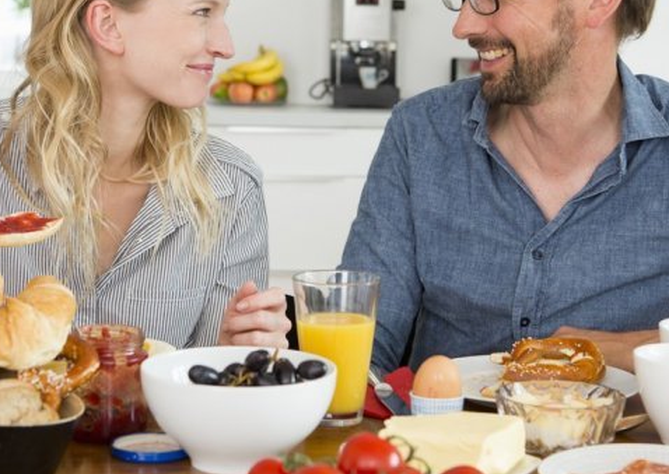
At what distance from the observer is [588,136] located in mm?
2194

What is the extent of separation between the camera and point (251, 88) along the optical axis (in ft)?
14.5

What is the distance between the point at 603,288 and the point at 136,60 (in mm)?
782

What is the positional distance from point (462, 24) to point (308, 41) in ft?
8.27

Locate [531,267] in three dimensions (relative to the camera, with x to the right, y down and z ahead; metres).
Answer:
(0.29, 0.05, 2.12)

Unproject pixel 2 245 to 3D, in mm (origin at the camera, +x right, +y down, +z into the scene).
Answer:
(-362, 9, 1560)

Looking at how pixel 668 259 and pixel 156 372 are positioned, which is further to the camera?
pixel 668 259

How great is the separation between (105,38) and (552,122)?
27.4 inches

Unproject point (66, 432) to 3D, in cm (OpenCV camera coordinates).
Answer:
(-24, 17, 128)

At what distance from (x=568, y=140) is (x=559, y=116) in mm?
41

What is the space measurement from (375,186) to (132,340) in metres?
0.84

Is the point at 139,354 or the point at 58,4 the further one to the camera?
the point at 58,4

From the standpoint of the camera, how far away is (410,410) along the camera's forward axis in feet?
5.20

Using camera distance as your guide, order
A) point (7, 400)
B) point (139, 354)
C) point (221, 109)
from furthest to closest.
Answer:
1. point (221, 109)
2. point (139, 354)
3. point (7, 400)

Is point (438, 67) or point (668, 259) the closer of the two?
point (668, 259)

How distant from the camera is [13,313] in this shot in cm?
130

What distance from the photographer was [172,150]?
2.20m

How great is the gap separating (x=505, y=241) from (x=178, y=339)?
51cm

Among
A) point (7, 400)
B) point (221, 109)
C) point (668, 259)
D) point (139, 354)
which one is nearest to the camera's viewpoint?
point (7, 400)

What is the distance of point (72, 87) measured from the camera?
7.09 ft

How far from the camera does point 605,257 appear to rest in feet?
6.95

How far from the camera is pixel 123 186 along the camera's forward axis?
7.24 feet

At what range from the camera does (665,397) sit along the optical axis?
1444 mm
